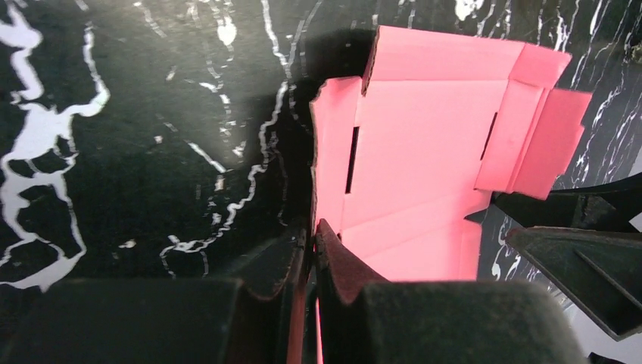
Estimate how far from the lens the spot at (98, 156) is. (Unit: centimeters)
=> Looks like 10.2 cm.
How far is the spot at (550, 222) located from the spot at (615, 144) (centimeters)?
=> About 27.4 cm.
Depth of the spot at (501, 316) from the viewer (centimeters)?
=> About 3.1 cm.
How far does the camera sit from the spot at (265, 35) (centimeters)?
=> I'd say 11.9 cm.
